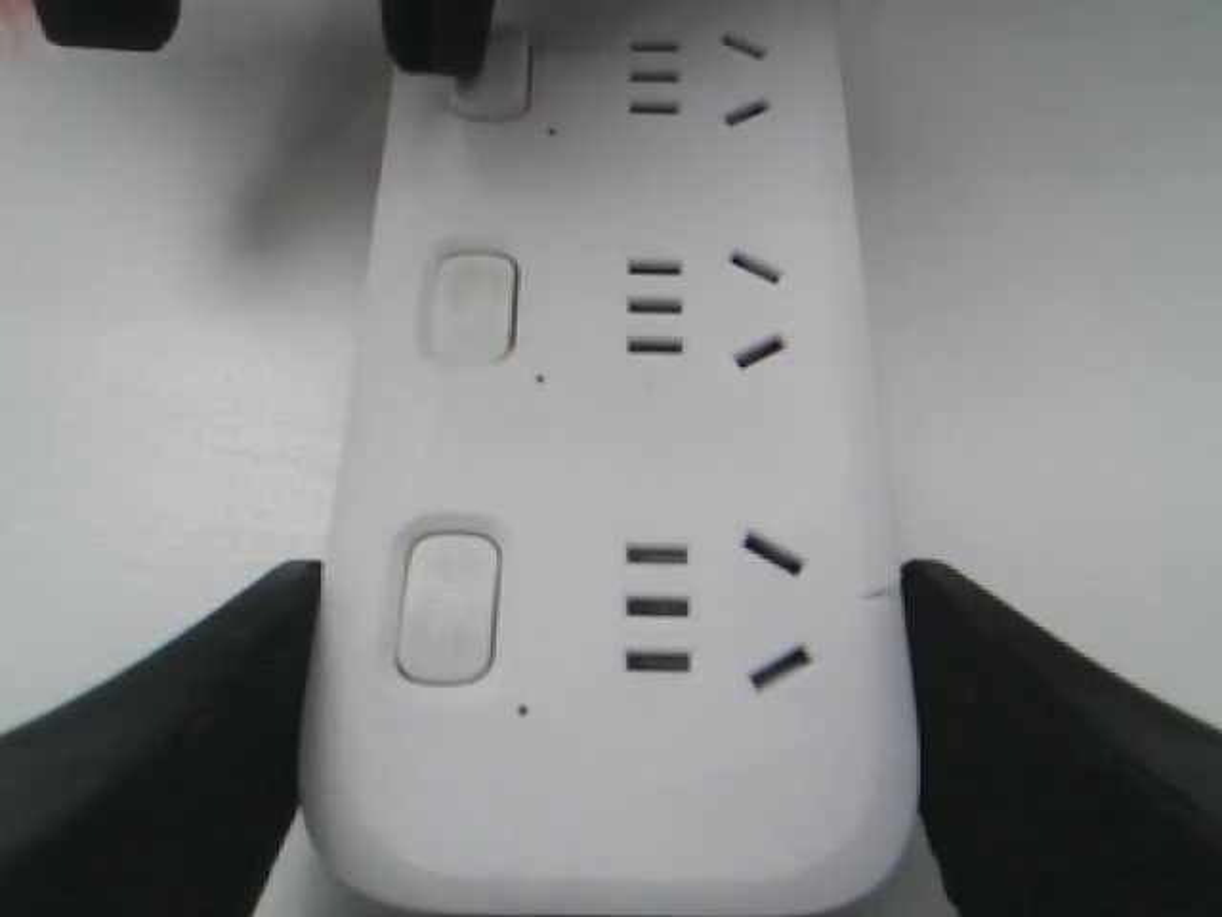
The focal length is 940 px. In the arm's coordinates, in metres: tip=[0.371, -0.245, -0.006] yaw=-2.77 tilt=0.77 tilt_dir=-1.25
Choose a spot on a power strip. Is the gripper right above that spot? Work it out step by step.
Power strip: pixel (575, 461)
Going straight down, the gripper lands at: (620, 666)
Gap right in the picture: about -0.006 m
Gap up in the picture: about 0.023 m
Picture right, in the arm's axes = (cos(yaw), sin(yaw)) = (cos(-2.77), sin(-2.77)) = (-0.932, -0.363)
Picture up, in the arm's axes = (-sin(yaw), cos(yaw)) = (0.363, -0.932)
Move = gap right * picture right + gap up * picture up = -0.006 * (-0.932, -0.363) + 0.023 * (0.363, -0.932) = (0.014, -0.019) m
New position = tip + move = (0.371, -0.245) + (0.014, -0.019) = (0.385, -0.264) m
Distance to move = sqrt(0.014^2 + (-0.019)^2) = 0.024 m
Lined up (within 0.02 m)? 0.024 >= 0.02, so no
